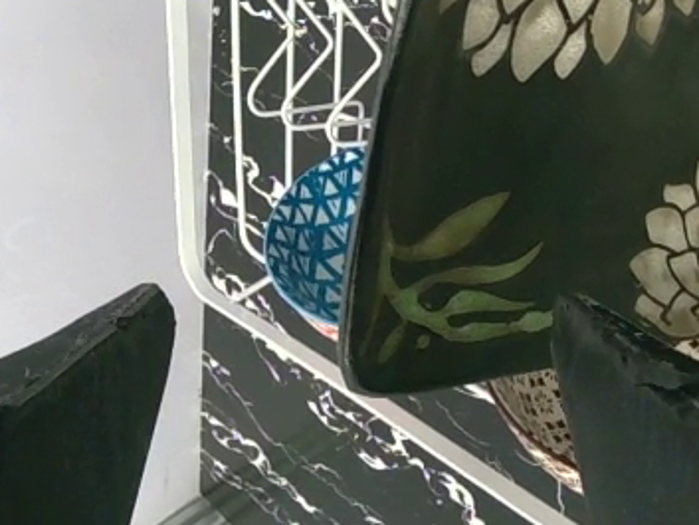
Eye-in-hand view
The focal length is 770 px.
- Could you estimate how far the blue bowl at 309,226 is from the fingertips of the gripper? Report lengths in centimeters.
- 20.7 cm
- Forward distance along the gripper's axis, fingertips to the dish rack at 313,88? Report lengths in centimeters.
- 27.2 cm
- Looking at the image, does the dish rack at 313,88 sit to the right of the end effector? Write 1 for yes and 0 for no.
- 0
